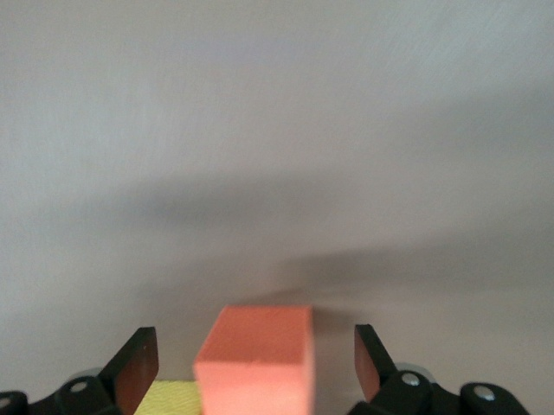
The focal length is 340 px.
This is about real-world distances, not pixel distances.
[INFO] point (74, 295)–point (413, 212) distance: 25 cm.
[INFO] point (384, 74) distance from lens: 18 cm.
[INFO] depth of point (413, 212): 20 cm.
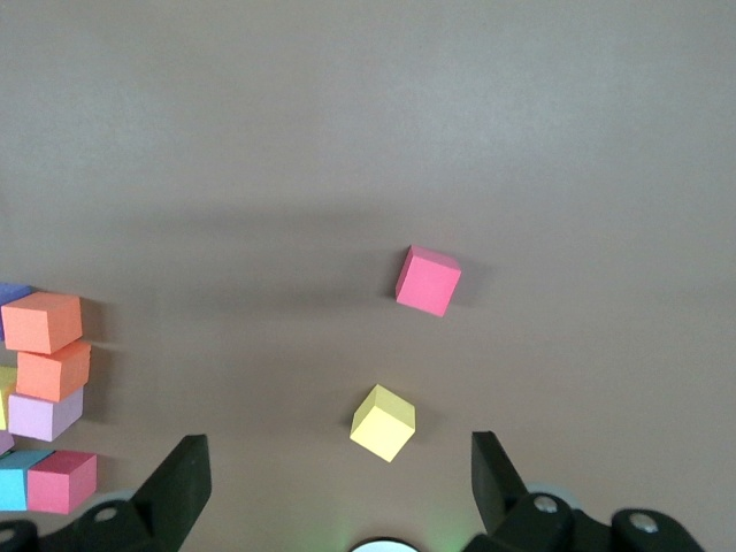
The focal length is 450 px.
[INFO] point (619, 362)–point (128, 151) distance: 69 cm.
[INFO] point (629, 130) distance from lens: 51 cm.
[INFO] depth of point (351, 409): 63 cm.
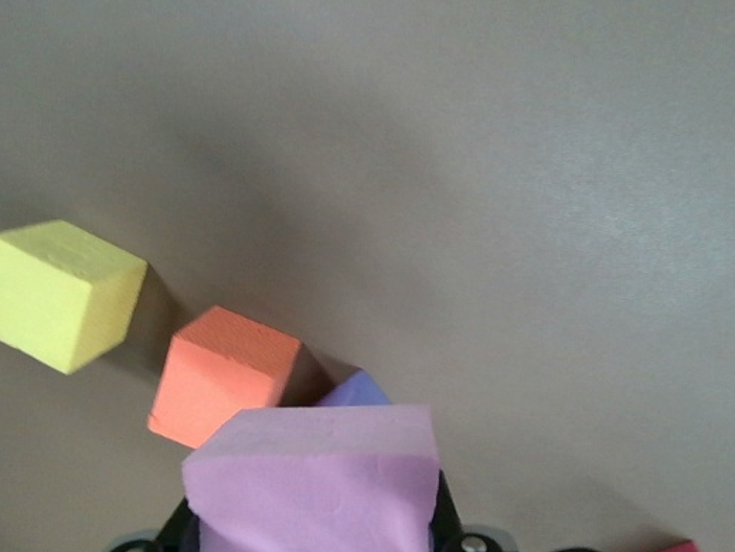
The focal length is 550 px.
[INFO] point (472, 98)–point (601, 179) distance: 8 cm.
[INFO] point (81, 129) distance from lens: 33 cm.
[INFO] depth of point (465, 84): 29 cm.
